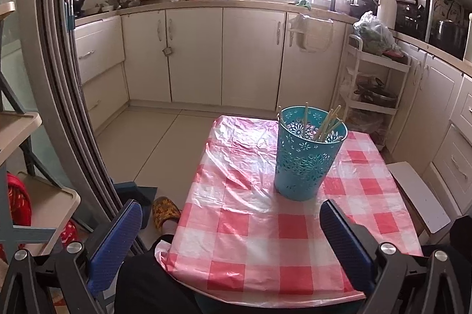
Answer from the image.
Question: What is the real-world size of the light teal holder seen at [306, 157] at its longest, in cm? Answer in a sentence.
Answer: It measures roughly 19.1 cm.

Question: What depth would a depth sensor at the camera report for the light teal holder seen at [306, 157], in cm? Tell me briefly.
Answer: Somewhere near 35.3 cm.

